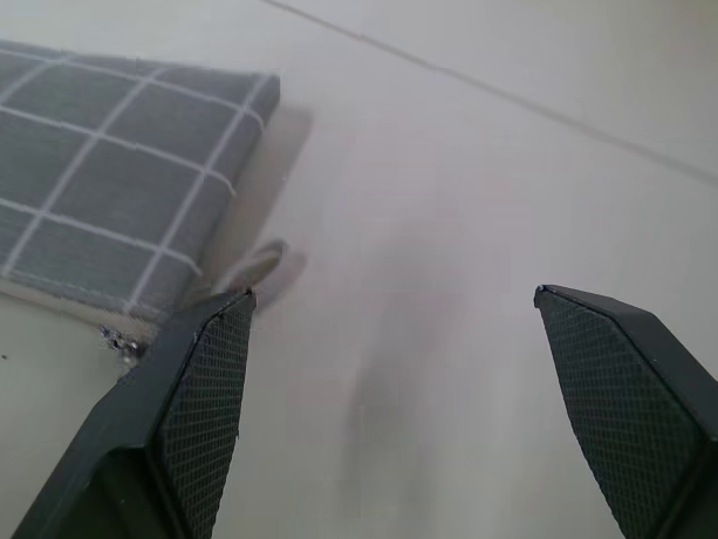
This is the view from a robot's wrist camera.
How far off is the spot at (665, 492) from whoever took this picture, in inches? 2.5 in.
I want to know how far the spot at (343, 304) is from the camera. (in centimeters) 17.5 cm.
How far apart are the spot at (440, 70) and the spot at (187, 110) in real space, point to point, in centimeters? 16.2 cm.
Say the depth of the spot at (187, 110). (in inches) 7.4 in.
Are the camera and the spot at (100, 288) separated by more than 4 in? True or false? True.
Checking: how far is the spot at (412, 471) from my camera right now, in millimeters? 144 mm.
